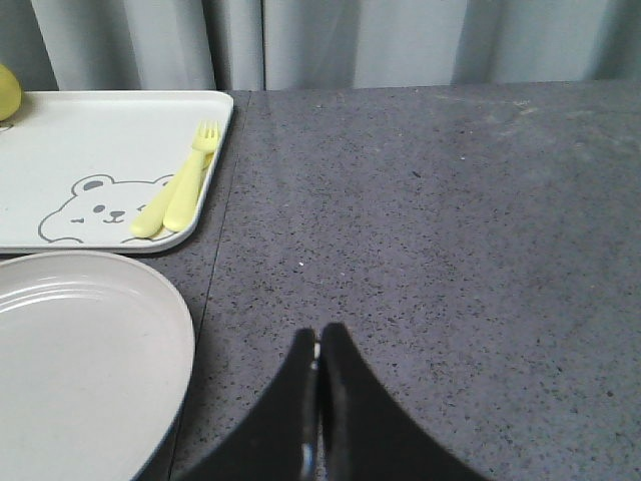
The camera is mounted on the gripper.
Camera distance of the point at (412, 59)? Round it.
Maybe 24 inches.

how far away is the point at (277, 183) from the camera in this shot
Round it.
Roughly 18 inches from the viewpoint.

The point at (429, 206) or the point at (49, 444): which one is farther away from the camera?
Looks like the point at (429, 206).

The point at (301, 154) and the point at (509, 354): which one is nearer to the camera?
The point at (509, 354) is the nearer one.

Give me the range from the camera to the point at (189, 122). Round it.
Approximately 21 inches.

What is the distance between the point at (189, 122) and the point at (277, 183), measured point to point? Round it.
~6 inches

